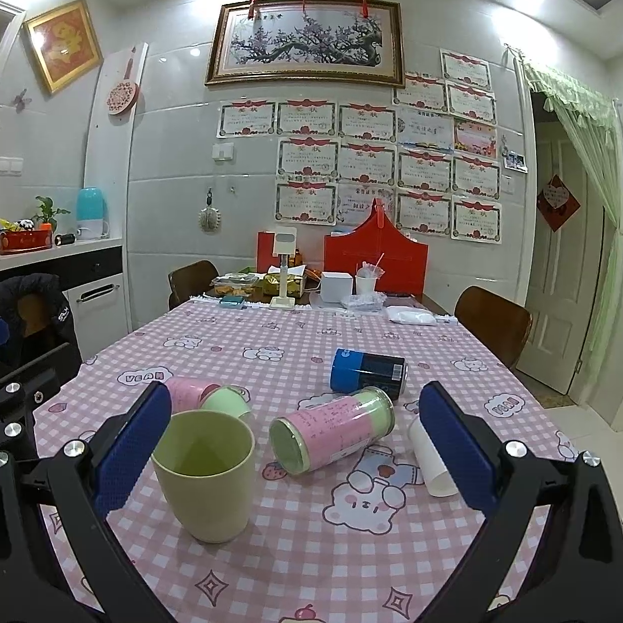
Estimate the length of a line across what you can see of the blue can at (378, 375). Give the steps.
True size ≈ 11.2 cm
Endpoints: (331, 369), (405, 380)
Apparent size = √((405 - 331)² + (380 - 369)²) = 75 px
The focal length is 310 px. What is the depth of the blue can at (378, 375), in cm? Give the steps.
Distance = focal length × true size / apparent size = 310 × 11.2 / 75 = 46.3 cm
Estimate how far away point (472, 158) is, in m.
1.207
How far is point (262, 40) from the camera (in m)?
1.180
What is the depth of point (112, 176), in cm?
142.7
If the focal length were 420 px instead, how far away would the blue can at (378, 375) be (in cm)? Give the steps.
Distance = focal length × true size / apparent size = 420 × 11.2 / 75 = 62.7 cm
